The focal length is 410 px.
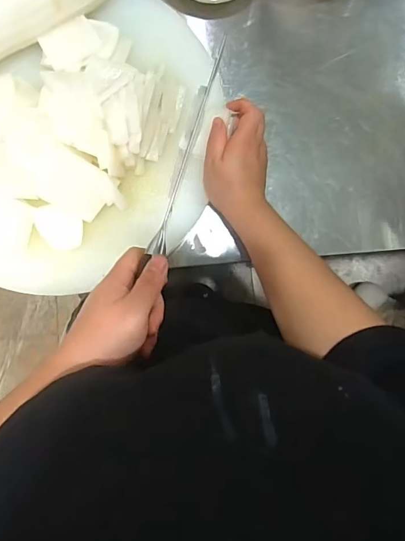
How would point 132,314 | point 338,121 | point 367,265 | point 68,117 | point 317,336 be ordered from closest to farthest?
point 132,314 < point 317,336 < point 68,117 < point 338,121 < point 367,265

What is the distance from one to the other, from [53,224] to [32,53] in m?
0.196

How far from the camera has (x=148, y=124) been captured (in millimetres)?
428

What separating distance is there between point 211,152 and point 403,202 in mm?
239

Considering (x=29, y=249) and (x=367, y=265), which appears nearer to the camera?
(x=29, y=249)

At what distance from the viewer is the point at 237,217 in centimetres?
41.5

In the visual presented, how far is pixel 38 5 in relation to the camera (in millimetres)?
391

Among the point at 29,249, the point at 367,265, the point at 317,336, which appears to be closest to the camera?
the point at 317,336

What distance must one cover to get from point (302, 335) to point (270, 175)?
0.655 ft

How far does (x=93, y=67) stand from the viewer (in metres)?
0.422

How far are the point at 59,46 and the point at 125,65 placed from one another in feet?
0.246

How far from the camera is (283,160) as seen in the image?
0.480 metres

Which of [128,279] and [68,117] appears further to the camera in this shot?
[68,117]

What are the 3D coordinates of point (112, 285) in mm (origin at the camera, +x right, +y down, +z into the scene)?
(-71, 11, 328)

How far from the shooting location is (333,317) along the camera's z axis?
35.4 cm

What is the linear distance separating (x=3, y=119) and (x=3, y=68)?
60mm

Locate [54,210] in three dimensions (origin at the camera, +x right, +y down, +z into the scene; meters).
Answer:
(-0.157, -0.064, 0.428)

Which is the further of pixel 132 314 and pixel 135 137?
pixel 135 137

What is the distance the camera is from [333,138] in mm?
488

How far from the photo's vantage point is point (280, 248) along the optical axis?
39.1 cm

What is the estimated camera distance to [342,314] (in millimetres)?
351

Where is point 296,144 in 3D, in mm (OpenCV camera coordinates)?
(112, -152, 483)

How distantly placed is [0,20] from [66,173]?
0.551 feet
